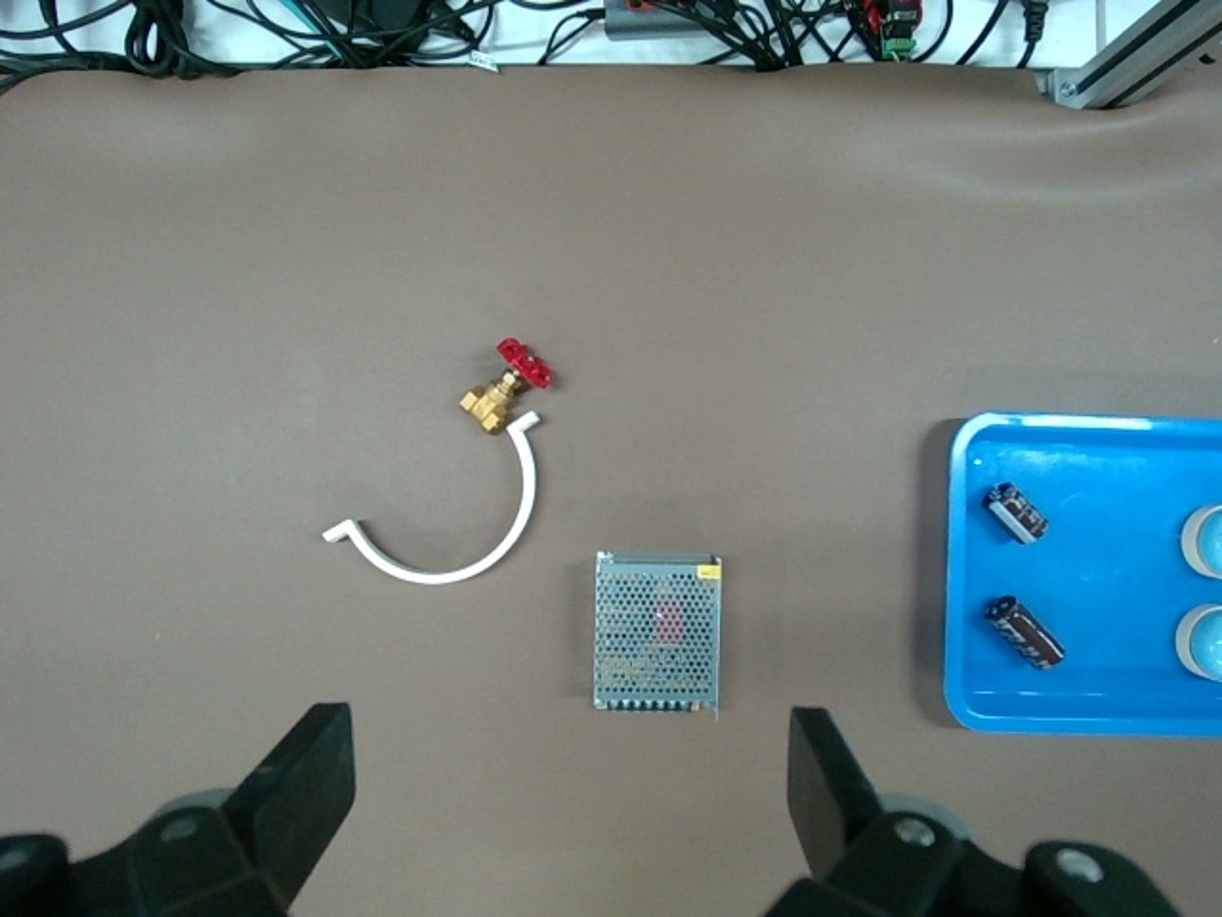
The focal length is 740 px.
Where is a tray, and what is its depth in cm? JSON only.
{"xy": [1110, 583], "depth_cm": 63.7}
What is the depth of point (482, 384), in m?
0.625
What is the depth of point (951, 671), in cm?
60.1
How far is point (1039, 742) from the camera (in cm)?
63.4
